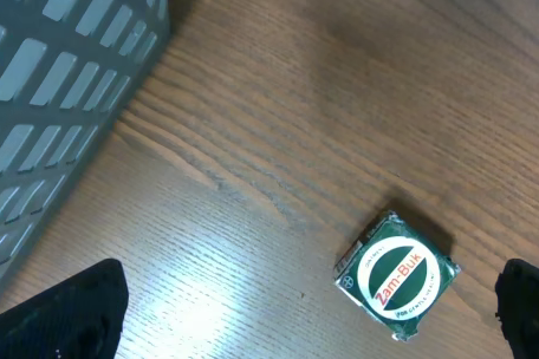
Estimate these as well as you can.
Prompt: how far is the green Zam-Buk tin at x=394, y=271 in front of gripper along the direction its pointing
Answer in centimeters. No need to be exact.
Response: 13

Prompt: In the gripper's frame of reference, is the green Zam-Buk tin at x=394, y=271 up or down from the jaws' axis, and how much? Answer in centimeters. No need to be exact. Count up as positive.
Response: -12

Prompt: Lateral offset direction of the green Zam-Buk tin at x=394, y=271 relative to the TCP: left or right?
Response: right

